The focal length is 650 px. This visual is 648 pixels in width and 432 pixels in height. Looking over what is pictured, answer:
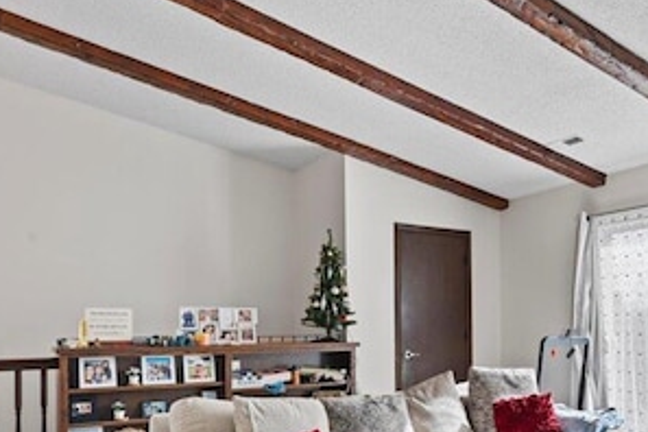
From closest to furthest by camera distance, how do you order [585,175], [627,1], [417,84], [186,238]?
[627,1], [417,84], [585,175], [186,238]

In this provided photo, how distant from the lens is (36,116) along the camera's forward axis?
5724 millimetres

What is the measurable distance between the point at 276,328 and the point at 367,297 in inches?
47.2

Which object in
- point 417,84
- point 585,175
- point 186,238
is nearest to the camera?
point 417,84

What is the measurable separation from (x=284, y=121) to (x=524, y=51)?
2158 millimetres

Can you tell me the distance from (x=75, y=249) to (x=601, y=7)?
436 cm

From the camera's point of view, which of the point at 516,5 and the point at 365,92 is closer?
the point at 516,5

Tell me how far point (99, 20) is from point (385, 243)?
2.60 m

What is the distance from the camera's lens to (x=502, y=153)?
5.11 m

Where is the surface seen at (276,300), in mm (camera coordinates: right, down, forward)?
(-425, 819, 6274)

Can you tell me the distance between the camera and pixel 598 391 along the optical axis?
4.78 meters

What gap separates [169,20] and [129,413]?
2.47 m

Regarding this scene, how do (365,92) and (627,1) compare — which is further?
(365,92)

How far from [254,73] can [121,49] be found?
882mm

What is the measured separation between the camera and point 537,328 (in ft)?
18.3

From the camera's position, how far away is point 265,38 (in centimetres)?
391

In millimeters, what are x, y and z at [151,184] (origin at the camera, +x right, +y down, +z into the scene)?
(-1426, -226, 5995)

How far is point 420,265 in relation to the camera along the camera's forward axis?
5776 millimetres

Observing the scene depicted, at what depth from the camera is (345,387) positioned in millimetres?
4865

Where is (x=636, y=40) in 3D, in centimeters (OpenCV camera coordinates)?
(162, -90, 333)

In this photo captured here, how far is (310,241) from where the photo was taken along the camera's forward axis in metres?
6.03

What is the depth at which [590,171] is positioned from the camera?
16.7ft
